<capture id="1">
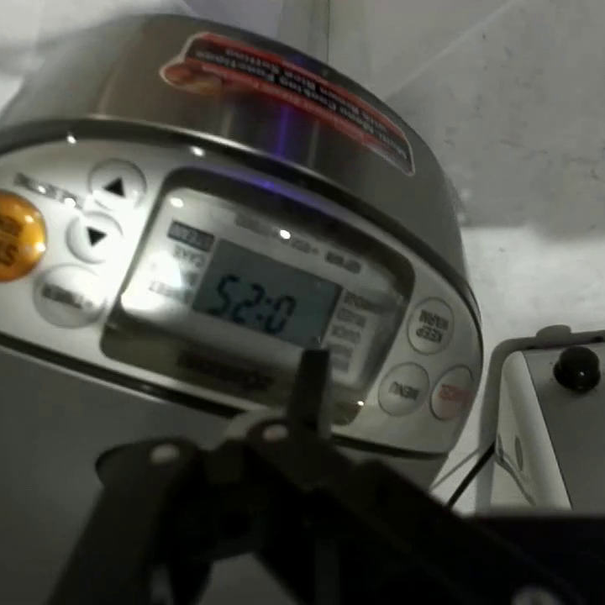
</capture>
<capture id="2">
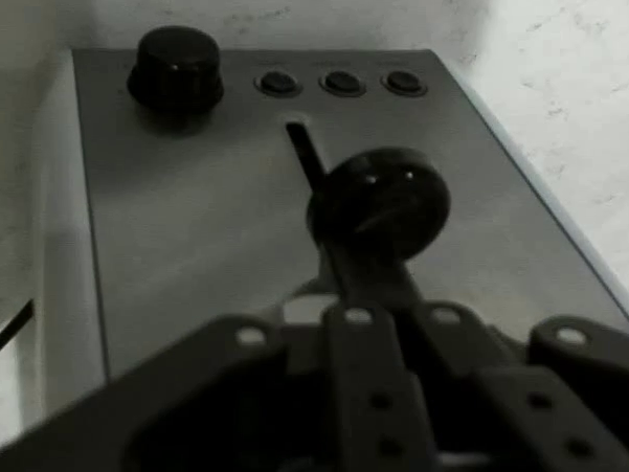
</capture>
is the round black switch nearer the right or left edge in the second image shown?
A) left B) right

A

